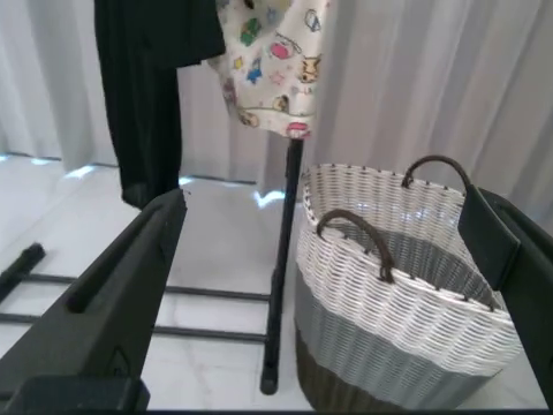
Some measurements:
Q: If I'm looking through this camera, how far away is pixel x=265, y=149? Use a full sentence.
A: Looking through the camera, pixel x=265, y=149 is about 145.4 cm away.
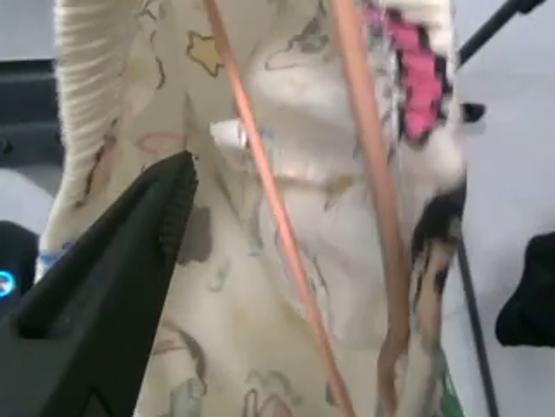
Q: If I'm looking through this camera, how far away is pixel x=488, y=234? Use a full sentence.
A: Looking through the camera, pixel x=488, y=234 is about 122.1 cm away.
